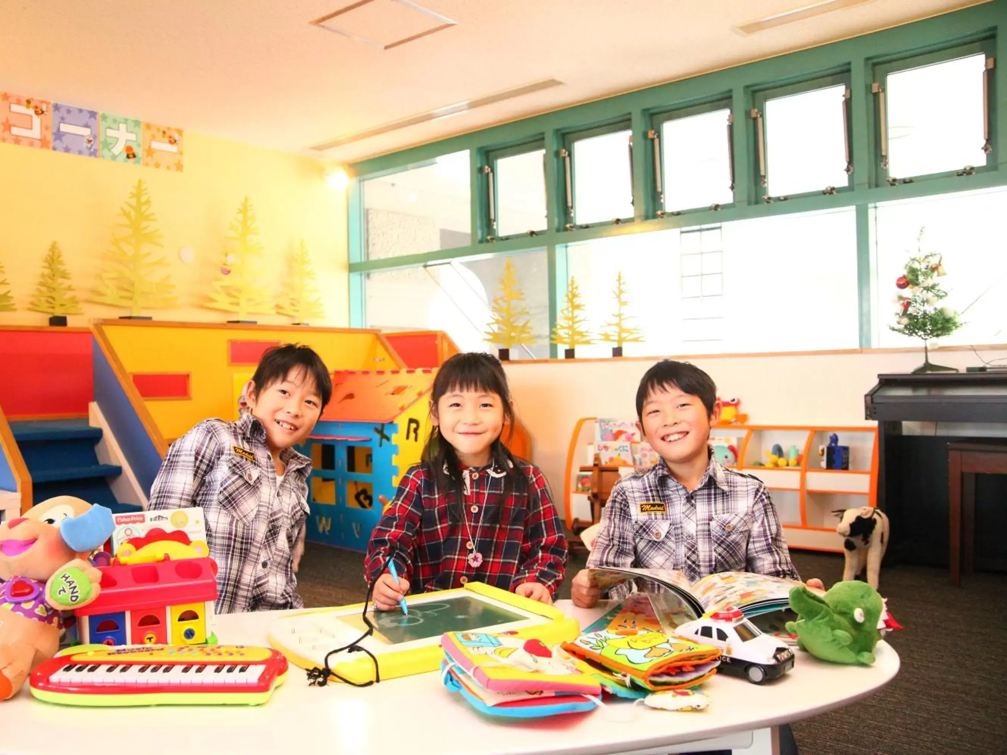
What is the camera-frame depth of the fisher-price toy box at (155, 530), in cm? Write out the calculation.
Edge pixels: (112, 534), (206, 532)
Actual span parallel to the image plane ≈ 13.9 cm
Apparent span = sqrt((206 - 112)^2 + (534 - 532)^2) = 94 px
Focal length ≈ 810 px
Distance = focal length * actual span / apparent span = 810 * 13.9 / 94 = 119.8 cm
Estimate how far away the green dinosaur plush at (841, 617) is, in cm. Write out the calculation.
Edge pixels: (787, 623), (879, 622)
Actual span parallel to the image plane ≈ 11.3 cm
Apparent span = sqrt((879 - 787)^2 + (623 - 622)^2) = 92 px
Distance = focal length * actual span / apparent span = 810 * 11.3 / 92 = 99.5 cm
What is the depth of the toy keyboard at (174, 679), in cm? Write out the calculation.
Edge pixels: (31, 676), (285, 676)
Actual span parallel to the image plane ≈ 27.8 cm
Apparent span = 285 - 31 = 254 px
Distance = focal length * actual span / apparent span = 810 * 27.8 / 254 = 88.7 cm
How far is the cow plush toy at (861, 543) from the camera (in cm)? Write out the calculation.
Edge pixels: (864, 506), (876, 590)
Actual span parallel to the image plane ≈ 34.8 cm
Apparent span = sqrt((876 - 864)^2 + (590 - 506)^2) = 85 px
Distance = focal length * actual span / apparent span = 810 * 34.8 / 85 = 331.6 cm
